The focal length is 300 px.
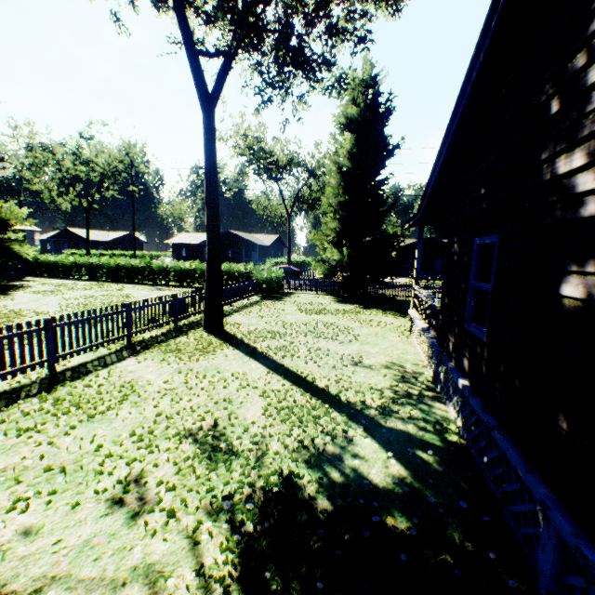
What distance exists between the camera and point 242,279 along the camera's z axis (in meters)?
24.6

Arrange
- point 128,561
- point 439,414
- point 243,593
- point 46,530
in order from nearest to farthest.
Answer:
point 243,593
point 128,561
point 46,530
point 439,414

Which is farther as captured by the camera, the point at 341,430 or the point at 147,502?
the point at 341,430

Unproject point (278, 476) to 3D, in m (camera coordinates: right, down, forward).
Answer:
(-0.27, 2.57, 4.27)

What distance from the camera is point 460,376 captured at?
544 cm

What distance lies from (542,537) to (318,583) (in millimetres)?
2186

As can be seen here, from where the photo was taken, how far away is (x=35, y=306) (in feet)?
50.2

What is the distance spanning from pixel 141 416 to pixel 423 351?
26.3 feet

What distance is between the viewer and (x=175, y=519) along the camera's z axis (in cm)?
353

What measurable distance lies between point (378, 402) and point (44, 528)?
5664 millimetres

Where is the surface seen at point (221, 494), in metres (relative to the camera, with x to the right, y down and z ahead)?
(-1.00, 2.59, 3.91)

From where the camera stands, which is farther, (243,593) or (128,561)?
(128,561)

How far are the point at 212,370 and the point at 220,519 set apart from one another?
466 cm

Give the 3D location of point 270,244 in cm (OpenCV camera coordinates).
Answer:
(-517, -989, 5603)

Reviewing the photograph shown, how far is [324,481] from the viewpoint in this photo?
13.8 feet

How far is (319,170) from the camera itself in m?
42.8

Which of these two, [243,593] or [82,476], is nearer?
[243,593]

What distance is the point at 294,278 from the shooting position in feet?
81.9

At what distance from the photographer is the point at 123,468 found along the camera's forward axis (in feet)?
14.2

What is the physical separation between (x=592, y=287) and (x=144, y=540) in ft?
16.4

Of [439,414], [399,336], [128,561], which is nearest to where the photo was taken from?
[128,561]

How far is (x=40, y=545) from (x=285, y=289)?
73.5 feet

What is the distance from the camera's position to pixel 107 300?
695 inches
